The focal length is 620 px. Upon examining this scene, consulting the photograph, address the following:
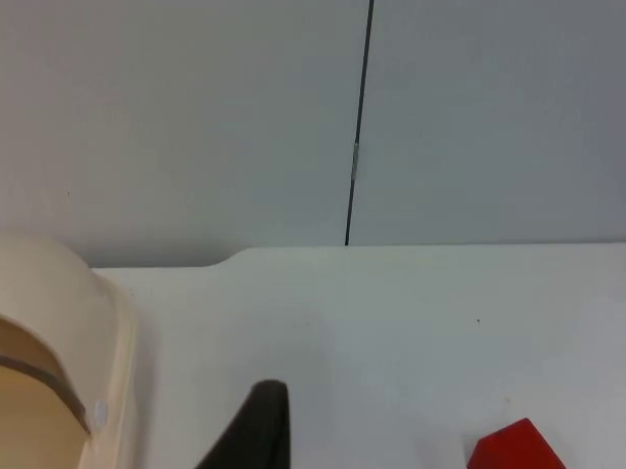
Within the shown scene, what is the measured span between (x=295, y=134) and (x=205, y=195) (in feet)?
0.393

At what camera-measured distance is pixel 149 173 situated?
623mm

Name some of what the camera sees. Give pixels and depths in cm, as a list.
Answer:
- small red block [515, 456]: 47.8 cm

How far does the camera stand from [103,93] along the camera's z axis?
0.555m

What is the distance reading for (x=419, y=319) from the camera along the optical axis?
0.638 metres

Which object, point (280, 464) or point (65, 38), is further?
point (65, 38)

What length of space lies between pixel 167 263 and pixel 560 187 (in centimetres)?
43.9

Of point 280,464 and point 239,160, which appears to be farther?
point 239,160

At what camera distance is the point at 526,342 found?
2.039 feet

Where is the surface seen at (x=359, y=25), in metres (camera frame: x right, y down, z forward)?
(0.038, -0.170, 0.516)

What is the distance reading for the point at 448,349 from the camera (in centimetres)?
61.1

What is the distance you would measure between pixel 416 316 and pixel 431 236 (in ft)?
0.364

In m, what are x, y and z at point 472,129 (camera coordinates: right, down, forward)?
(0.152, -0.100, 0.600)

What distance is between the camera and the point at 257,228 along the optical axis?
2.252 ft

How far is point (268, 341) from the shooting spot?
24.03 inches

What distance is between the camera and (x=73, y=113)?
1.865 ft

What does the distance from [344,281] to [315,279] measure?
1.23 inches
